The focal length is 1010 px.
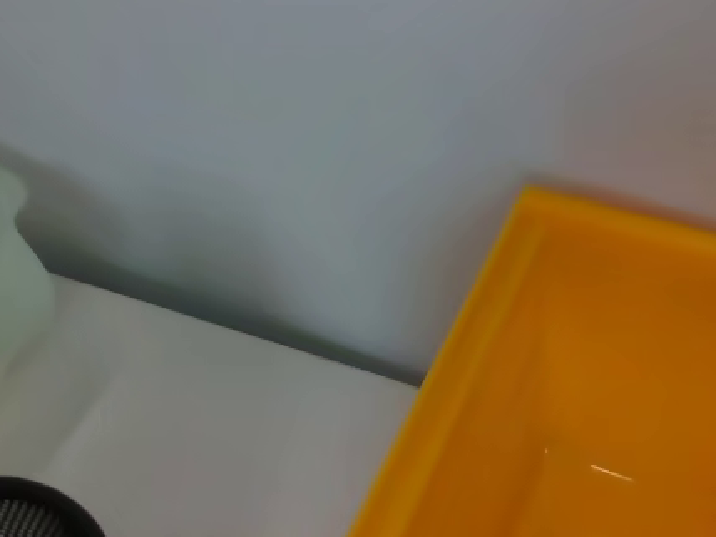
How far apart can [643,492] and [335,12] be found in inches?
7.82

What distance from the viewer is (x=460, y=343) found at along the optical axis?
27.8cm

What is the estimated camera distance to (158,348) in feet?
1.40

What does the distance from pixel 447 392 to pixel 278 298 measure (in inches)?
6.85

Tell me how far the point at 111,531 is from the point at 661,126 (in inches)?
9.26

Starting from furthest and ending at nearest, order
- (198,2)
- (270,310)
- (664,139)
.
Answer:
(270,310) > (198,2) > (664,139)

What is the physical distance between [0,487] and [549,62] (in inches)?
7.37

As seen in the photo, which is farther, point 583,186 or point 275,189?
point 275,189

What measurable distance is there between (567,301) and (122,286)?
0.787ft

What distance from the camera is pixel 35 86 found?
40.9cm

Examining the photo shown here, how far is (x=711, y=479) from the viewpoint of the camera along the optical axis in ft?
1.16

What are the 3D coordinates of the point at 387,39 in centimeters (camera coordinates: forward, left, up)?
(30.9, -0.9, 7.0)

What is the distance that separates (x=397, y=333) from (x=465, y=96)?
129mm

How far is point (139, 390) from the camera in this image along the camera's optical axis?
41.2cm

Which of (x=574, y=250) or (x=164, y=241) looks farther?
(x=164, y=241)

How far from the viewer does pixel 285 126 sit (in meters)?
0.36

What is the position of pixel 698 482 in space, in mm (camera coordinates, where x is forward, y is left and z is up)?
(357, -120, -76)

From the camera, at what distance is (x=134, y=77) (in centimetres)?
37.5

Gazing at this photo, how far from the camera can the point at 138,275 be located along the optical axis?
1.548 ft

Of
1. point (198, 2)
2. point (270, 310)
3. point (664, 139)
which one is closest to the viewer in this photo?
point (664, 139)

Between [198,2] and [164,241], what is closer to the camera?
[198,2]

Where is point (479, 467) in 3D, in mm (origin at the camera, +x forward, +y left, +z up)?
(299, -36, -59)

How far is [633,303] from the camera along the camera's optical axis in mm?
317
